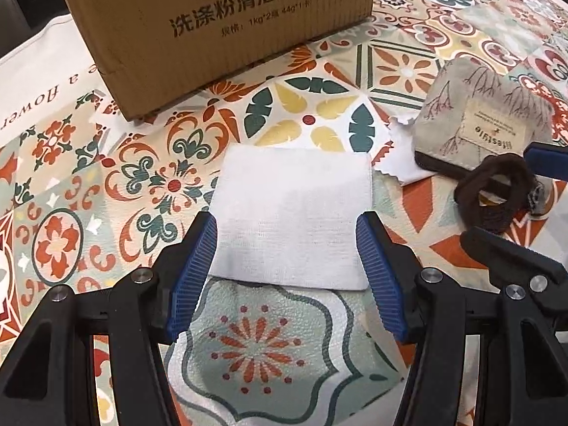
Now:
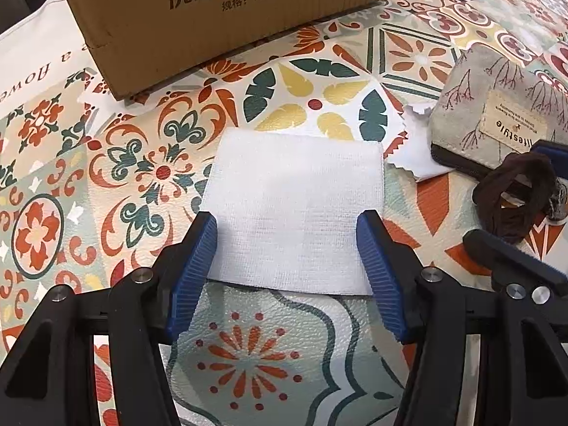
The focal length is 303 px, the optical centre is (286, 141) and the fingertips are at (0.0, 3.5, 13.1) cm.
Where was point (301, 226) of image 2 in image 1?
[298, 228]
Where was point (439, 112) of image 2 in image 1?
[421, 122]
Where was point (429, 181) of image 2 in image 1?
[413, 185]
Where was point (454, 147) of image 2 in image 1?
[436, 153]
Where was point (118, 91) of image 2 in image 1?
[128, 112]
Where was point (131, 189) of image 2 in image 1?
[146, 201]
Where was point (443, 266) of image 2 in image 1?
[435, 263]
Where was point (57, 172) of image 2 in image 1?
[74, 188]
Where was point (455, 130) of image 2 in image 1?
[436, 138]
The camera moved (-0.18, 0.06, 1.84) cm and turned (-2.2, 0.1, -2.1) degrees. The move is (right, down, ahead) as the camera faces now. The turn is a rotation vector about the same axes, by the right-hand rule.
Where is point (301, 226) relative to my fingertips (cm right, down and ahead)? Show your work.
Match in image 1: (298, 228)
Lens distortion: small
Corrected for the turn = (298, 228) rotated by (2.2, -0.1, 2.1) degrees = (294, 216)
Disparity in y = 216 − 226 = -10 px
Pixels from centre = 216 − 141 = 75 px
Depth = (focal length × move down − pixels from centre × move ahead) ÷ disparity = (303 × 0.06 − 75 × 1.84) ÷ (-10) = (18.18 − 138) ÷ (-10) = -119.82 ÷ (-10) = 12.0 cm
Right of the camera = (x − centre x) × depth ÷ focal length = (301 − 286) × 12.0 ÷ 303 = 0.6 cm
Down from the camera = (y − centre y) × depth ÷ focal length = (226 − 141) × 12.0 ÷ 303 = 3.4 cm
Offset = (right, down, depth) − fingertips = (0.6, 3.4, 12.0) − (0.0, 3.5, 13.1) = (0.6, -0.1, -1.1) cm
Between the fingers? yes
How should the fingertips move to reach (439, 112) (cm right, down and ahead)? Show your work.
Match in image 1: (421, 122)
Lens distortion: too large to triangulate
Depth by eye ≈ 14.0 cm
Right of the camera ≈ 7.8 cm
Down from the camera ≈ -1.5 cm
Offset = (right, down, depth) − fingertips = (7.8, -1.5, 14.0) − (0.0, 3.5, 13.1) = (7.8, -5.0, 0.9) cm
Between the fingers? no
